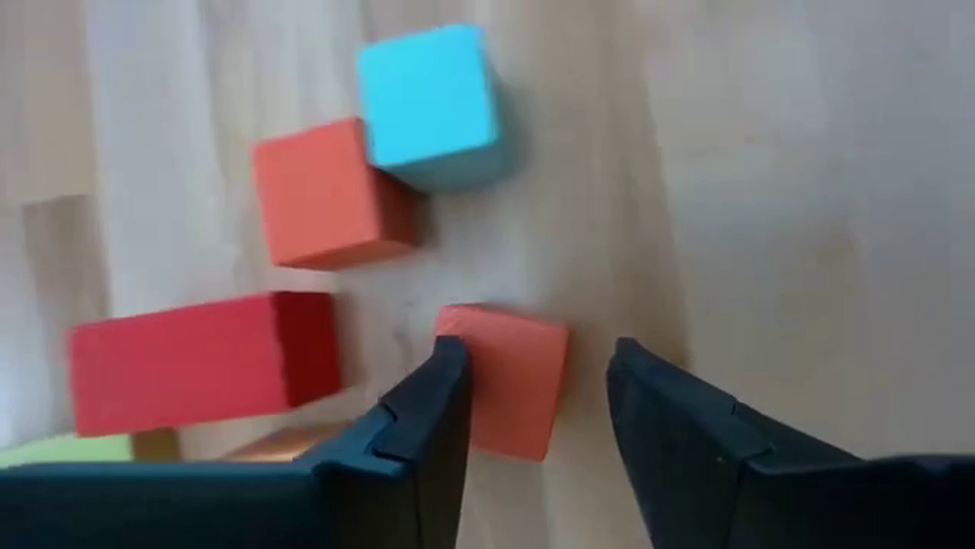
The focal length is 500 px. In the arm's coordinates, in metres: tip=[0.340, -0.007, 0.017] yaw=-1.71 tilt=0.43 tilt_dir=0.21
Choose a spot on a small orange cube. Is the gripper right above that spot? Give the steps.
Small orange cube: pixel (509, 374)
Where the gripper would land: (537, 364)
Error right in the picture ~ -0.005 m
Error up in the picture ~ -0.002 m
Picture right, in the arm's axes = (cos(yaw), sin(yaw)) = (cos(-1.71), sin(-1.71)) = (-0.139, -0.990)
Picture up, in the arm's axes = (-sin(yaw), cos(yaw)) = (0.990, -0.139)
Move = error right * picture right + error up * picture up = -0.005 * (-0.139, -0.990) + (-0.002) * (0.990, -0.139) = (-0.001, 0.005) m
Goal = tip + move = (0.340, -0.007) + (-0.001, 0.005) = (0.339, -0.002) m
Length of the move = sqrt((-0.001)**2 + 0.005**2) = 0.005 m
Lined up (within 0.02 m)? 0.005 < 0.02, so yes
